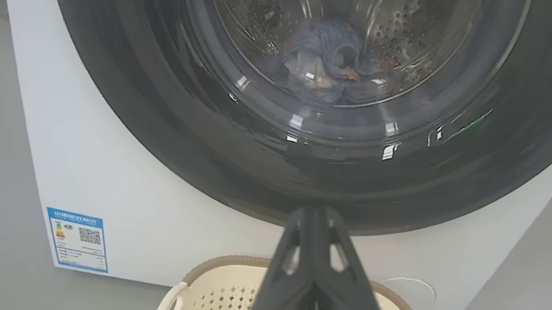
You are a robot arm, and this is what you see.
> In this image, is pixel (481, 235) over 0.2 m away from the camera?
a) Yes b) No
a)
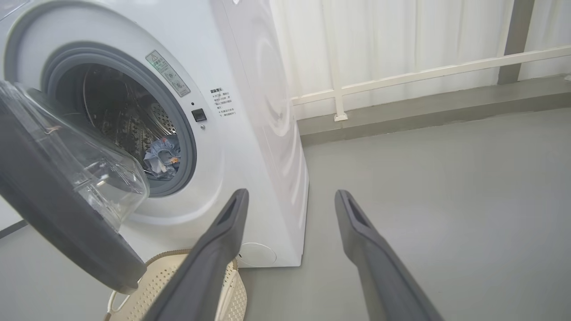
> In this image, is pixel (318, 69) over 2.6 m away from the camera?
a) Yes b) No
b)
